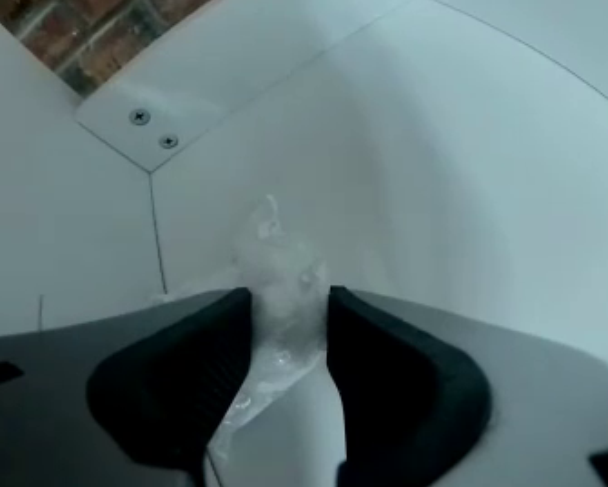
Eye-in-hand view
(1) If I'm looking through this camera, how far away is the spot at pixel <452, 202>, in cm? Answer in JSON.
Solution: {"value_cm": 13.8}
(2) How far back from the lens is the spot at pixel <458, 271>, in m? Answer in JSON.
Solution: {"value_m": 0.134}
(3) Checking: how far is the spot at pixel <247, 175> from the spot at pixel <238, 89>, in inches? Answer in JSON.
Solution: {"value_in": 2.6}
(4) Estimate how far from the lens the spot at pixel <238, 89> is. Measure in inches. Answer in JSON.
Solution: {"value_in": 7.0}
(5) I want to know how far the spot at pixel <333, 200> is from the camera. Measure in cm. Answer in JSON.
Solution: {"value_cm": 16.3}
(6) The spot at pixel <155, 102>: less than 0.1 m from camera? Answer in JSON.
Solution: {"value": false}
